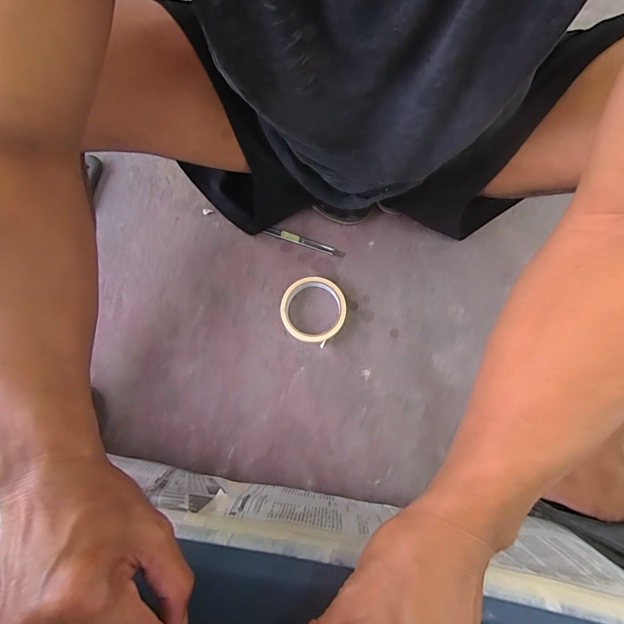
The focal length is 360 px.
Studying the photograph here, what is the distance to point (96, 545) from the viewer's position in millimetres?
176

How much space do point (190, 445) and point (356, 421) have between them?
0.757 ft

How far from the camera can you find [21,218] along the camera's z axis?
0.216 m

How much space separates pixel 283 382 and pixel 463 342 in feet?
0.869

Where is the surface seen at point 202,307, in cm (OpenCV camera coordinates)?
(-16.5, -0.7, 53.5)

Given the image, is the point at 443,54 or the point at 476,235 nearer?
the point at 443,54

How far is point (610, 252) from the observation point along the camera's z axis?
200 millimetres

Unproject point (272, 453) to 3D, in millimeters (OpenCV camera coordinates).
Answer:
(-53, 191, 480)

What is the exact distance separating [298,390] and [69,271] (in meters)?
0.331

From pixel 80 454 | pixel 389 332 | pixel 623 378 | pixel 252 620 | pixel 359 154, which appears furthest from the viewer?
pixel 389 332

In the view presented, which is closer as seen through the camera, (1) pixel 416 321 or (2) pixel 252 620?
(2) pixel 252 620

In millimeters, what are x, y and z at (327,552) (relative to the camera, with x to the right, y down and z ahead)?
(12, 185, 274)

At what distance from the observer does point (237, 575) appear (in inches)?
10.06

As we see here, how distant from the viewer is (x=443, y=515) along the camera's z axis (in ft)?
0.651

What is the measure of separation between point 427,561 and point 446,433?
1.049 ft

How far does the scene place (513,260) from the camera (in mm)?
543

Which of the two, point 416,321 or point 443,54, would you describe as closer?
point 443,54

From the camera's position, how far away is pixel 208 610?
24.0 cm

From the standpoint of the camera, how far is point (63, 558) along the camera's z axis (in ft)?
0.551

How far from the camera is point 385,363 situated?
508 mm

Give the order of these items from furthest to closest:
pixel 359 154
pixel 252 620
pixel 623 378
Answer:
1. pixel 359 154
2. pixel 252 620
3. pixel 623 378

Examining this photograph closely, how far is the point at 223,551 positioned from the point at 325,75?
1.213 feet

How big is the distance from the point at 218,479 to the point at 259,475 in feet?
0.271
